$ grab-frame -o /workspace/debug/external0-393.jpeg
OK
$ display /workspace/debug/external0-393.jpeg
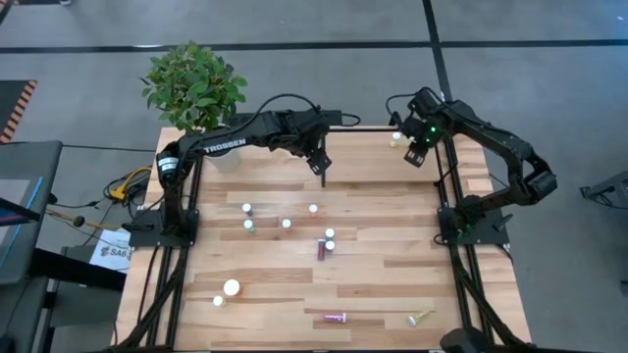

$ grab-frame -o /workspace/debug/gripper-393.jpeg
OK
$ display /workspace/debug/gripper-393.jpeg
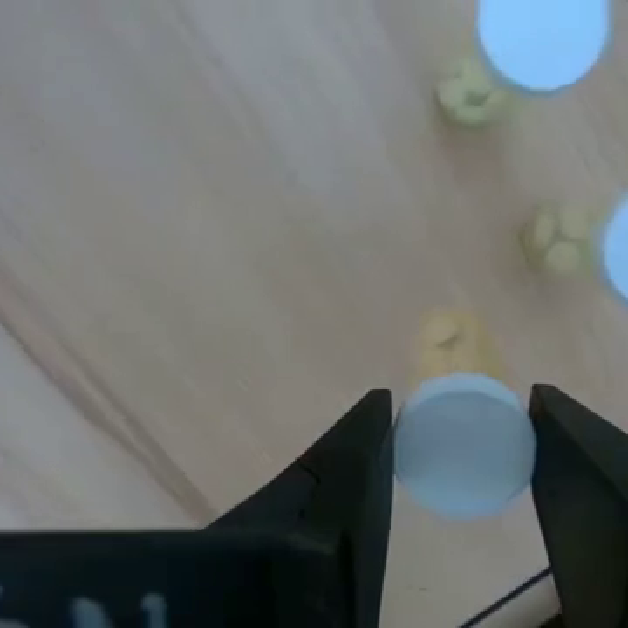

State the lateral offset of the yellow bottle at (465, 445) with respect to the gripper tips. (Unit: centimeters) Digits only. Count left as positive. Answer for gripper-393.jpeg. -0.1
